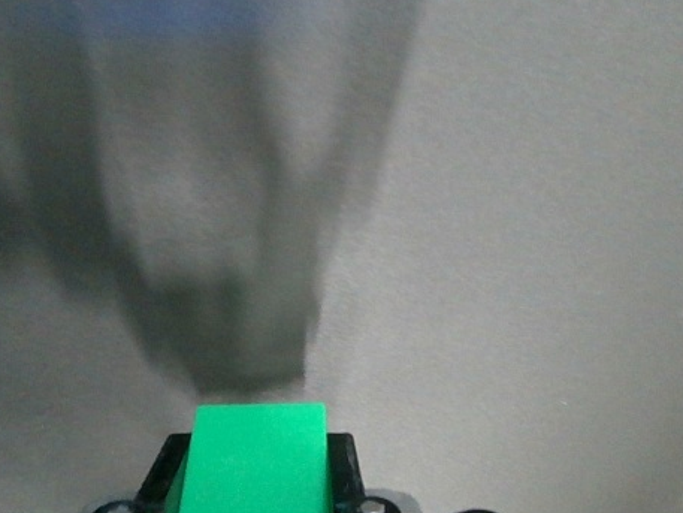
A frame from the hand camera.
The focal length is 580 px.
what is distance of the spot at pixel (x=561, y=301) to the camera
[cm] Approx. 18.0 cm.
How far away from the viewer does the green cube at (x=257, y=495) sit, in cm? Approx. 12.8 cm.
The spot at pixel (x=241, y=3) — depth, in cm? Approx. 11.8 cm.
